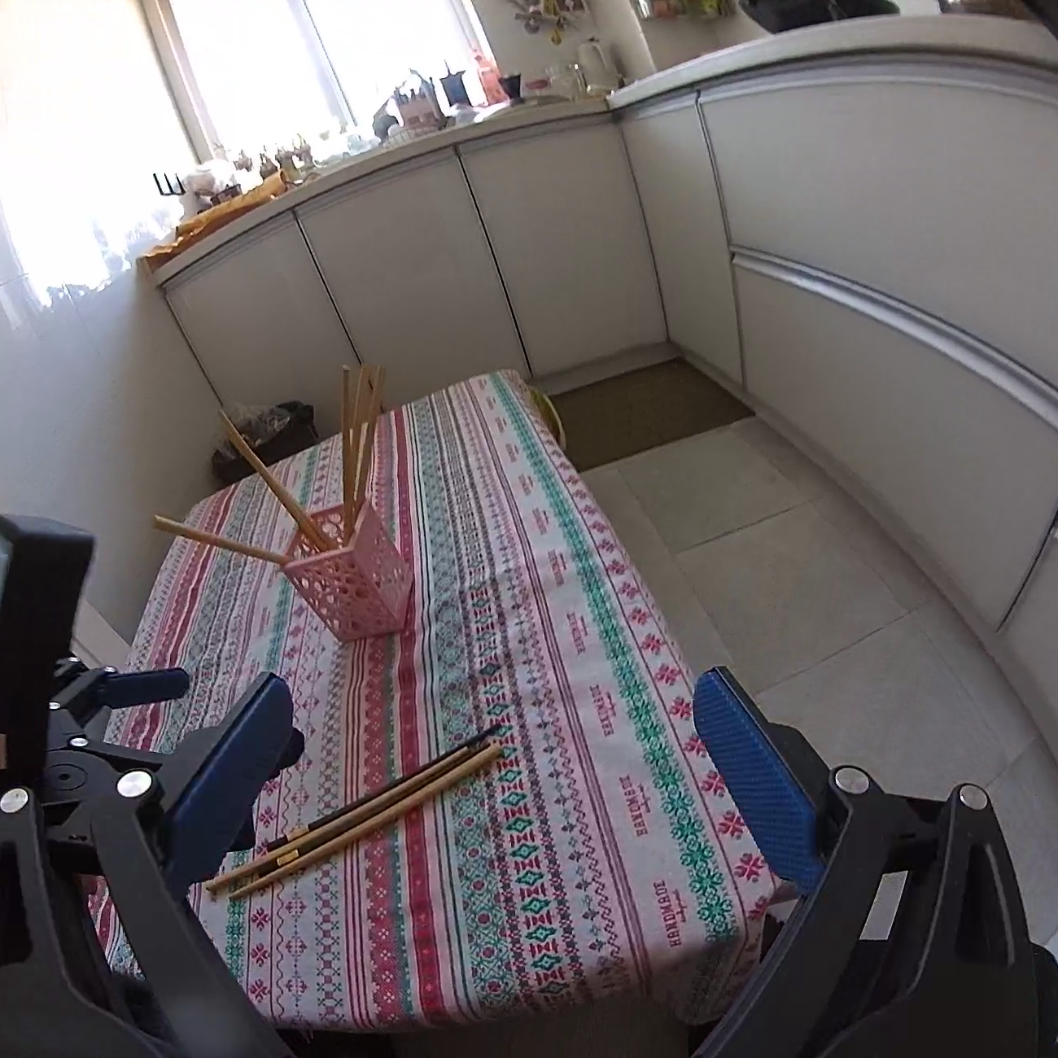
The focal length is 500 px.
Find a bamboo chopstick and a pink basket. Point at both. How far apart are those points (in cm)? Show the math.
Bamboo chopstick: pixel (297, 512), depth ~ 41.1 cm
Pink basket: pixel (356, 585), depth ~ 38.6 cm
Offset in the image plane ~ 8.5 cm
Depth offset = 41.1 - 38.6 = 2.5 cm
Distance = sqrt(offset in the image plane**2 + depth offset**2) = sqrt(8.5**2 + 2.5**2) = 8.9 cm
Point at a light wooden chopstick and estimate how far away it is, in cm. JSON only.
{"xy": [491, 751], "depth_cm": 30.3}
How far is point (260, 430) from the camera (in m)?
1.124
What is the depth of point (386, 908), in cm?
23.8
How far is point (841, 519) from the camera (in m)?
0.718
